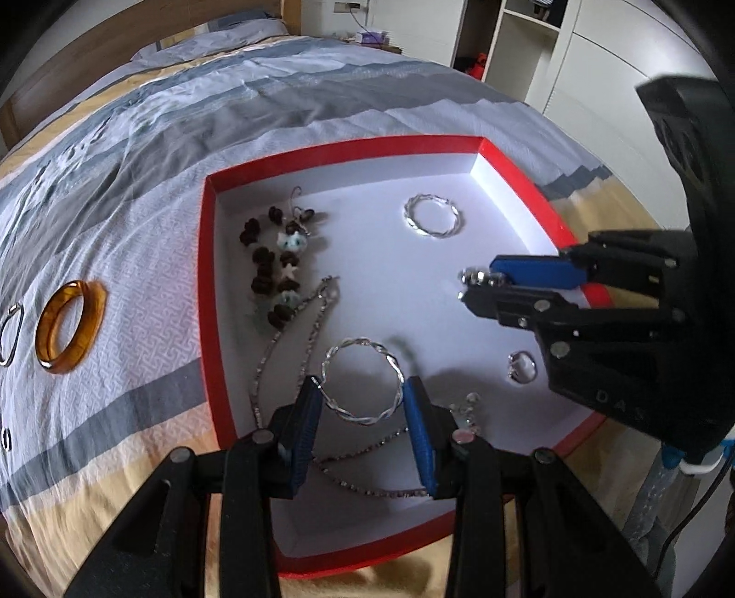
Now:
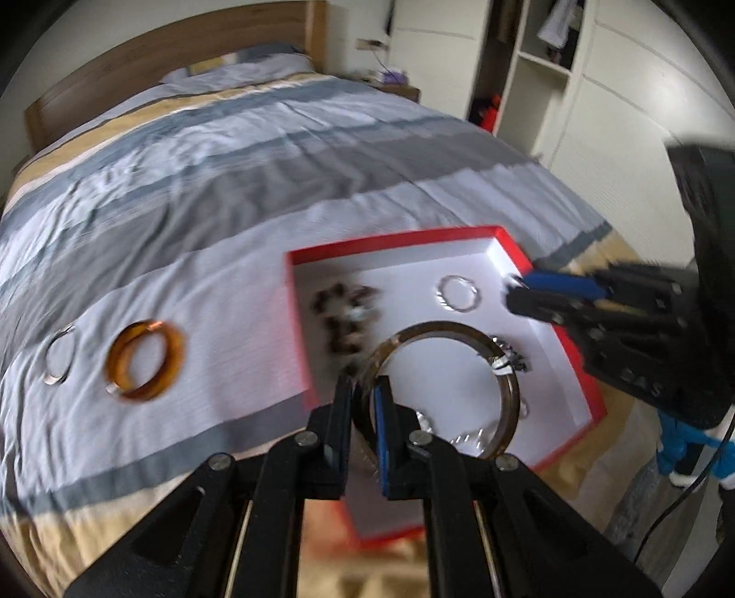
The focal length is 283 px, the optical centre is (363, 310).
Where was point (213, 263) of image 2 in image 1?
[146, 209]
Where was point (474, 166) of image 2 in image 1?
[454, 99]
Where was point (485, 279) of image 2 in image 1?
[469, 200]
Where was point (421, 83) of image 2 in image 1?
[402, 42]
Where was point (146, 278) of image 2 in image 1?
[82, 239]
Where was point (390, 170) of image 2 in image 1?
[355, 101]
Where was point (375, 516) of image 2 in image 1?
[319, 524]
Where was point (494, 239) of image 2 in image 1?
[479, 155]
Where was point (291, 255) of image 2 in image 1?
[214, 178]
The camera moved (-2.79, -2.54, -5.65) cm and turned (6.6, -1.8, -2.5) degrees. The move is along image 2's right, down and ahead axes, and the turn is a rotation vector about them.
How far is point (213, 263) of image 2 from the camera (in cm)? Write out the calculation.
In image 1: (146, 209)
Lens distortion: too large to triangulate
Depth by eye ≈ 24.3 cm
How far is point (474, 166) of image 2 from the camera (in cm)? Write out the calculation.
In image 1: (454, 99)
Lens distortion: too large to triangulate
Depth by eye ≈ 39.1 cm
